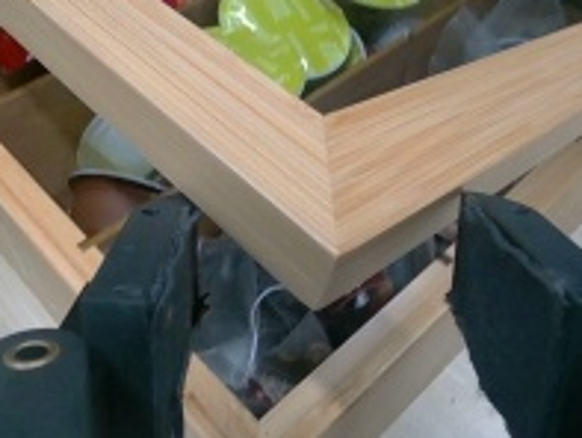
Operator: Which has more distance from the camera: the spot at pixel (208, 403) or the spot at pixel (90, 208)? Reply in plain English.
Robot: The spot at pixel (90, 208) lies farther out.
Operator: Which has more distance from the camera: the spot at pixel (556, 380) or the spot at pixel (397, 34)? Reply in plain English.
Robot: The spot at pixel (397, 34) lies farther out.
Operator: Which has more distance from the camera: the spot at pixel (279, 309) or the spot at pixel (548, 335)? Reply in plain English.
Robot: The spot at pixel (279, 309) lies farther out.
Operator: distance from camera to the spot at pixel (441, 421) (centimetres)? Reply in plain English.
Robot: Looks like 22.7 cm.
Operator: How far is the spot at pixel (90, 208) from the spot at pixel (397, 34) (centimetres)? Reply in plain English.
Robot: It comes to 14.3 cm.
